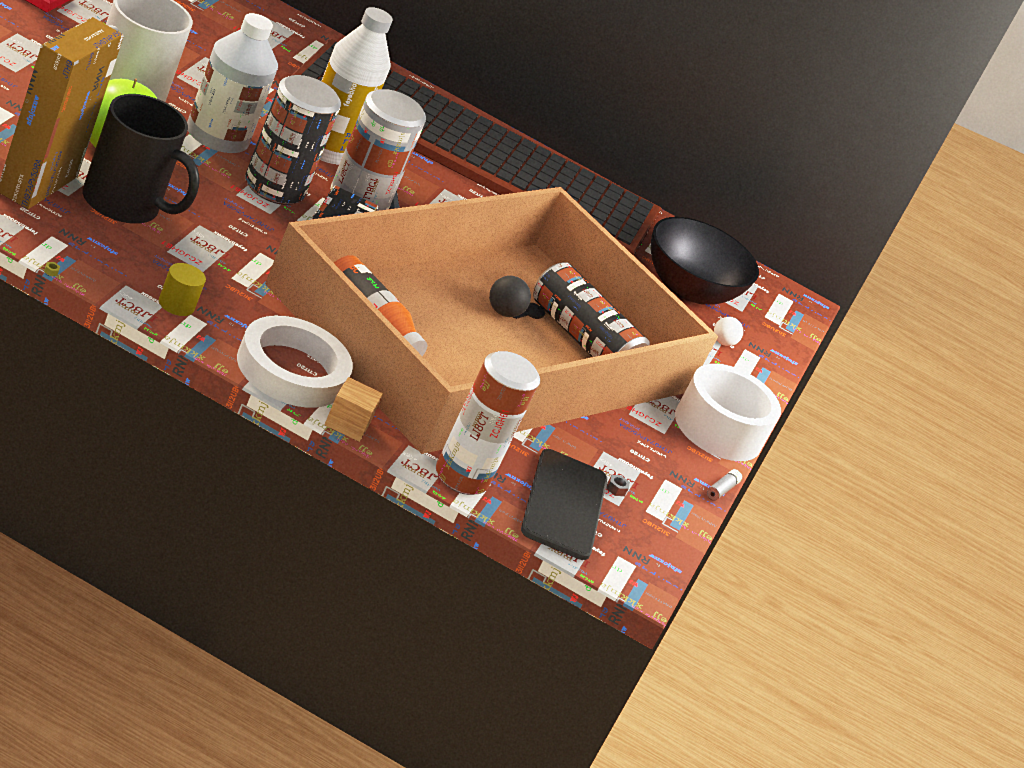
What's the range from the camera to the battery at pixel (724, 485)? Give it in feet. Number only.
7.5

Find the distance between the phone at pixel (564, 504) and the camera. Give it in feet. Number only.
7.1

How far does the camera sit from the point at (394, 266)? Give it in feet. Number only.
7.9

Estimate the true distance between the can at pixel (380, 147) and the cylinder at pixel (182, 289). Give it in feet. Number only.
1.1

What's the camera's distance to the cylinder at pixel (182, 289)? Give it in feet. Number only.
7.1

